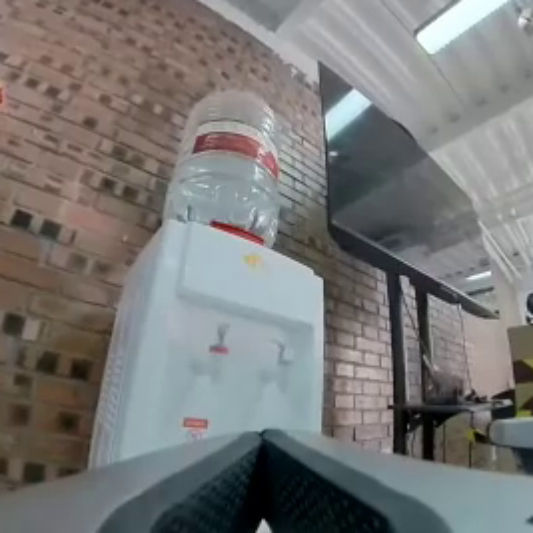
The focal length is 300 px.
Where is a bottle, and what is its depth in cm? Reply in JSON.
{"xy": [226, 176], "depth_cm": 57.9}
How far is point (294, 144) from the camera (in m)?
1.423
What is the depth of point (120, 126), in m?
0.854
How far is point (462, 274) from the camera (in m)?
1.183
